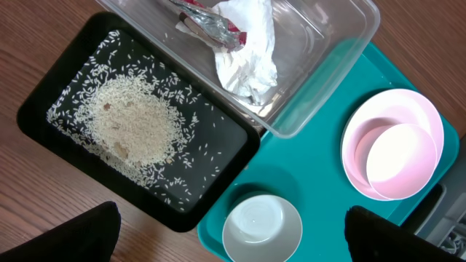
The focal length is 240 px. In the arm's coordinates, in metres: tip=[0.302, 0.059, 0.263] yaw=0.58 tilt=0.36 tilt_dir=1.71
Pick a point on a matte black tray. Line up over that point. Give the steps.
Matte black tray: at (222, 135)
Going straight down, the gripper lands at: (204, 131)
Offset right in the picture: about 0.027 m
Offset up in the picture: about -0.008 m
Picture right, in the arm's axes = (cos(yaw), sin(yaw)) = (cos(0.58), sin(0.58)) = (0.836, 0.548)
Picture up, in the arm's axes = (-sin(yaw), cos(yaw)) = (-0.548, 0.836)
Move = offset right * picture right + offset up * picture up = 0.027 * (0.836, 0.548) + (-0.008) * (-0.548, 0.836) = (0.027, 0.008) m
Target = tip + move = (0.302, 0.059) + (0.027, 0.008) = (0.329, 0.067) m
Length of the move = sqrt(0.027^2 + 0.008^2) = 0.028 m
Lined up before the move (within 0.02 m)? 0.028 >= 0.02, so no
